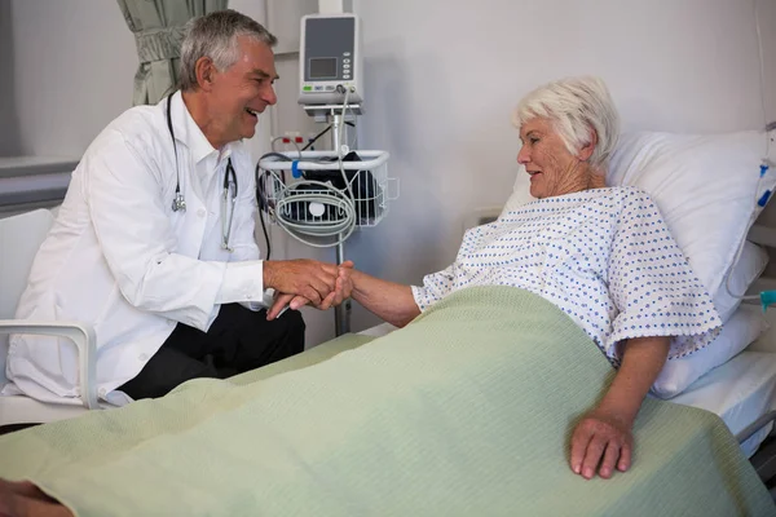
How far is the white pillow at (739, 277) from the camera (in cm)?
201.0
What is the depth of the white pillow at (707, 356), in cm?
188.6
